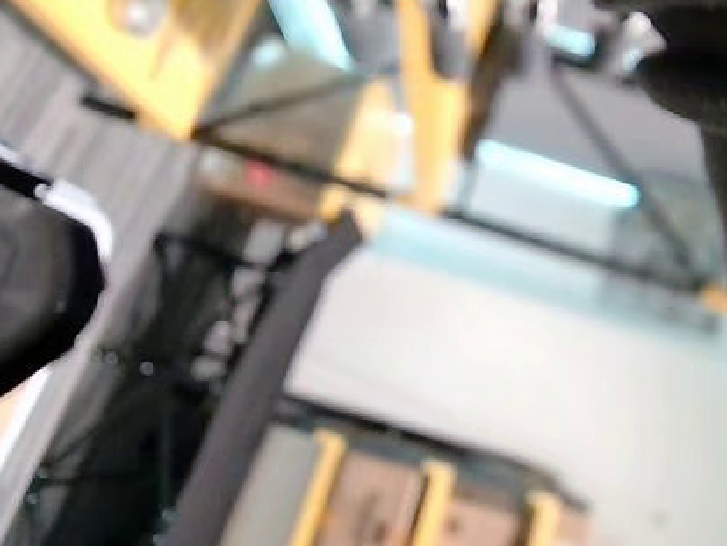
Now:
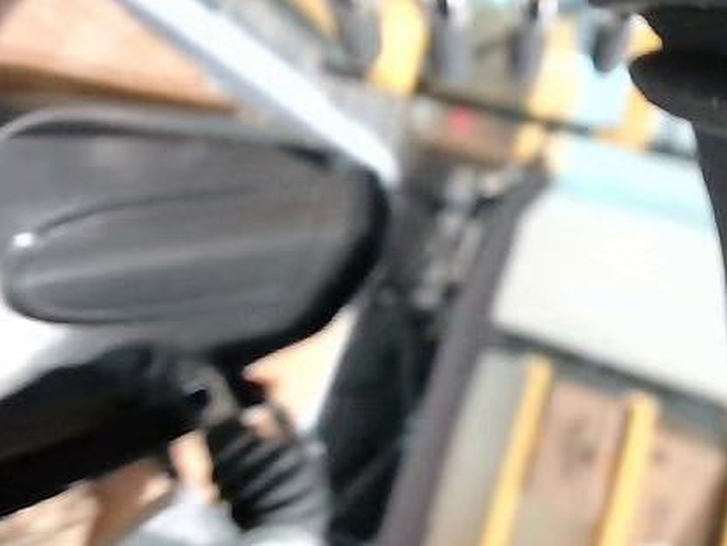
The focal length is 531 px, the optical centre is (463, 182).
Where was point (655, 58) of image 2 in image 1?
on the gripper
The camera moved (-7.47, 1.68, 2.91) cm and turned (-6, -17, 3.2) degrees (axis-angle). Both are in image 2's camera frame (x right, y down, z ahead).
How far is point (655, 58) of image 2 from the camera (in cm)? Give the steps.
In image 1: it moves with the camera, so can't triangulate
Estimated depth ≈ 7.5 cm
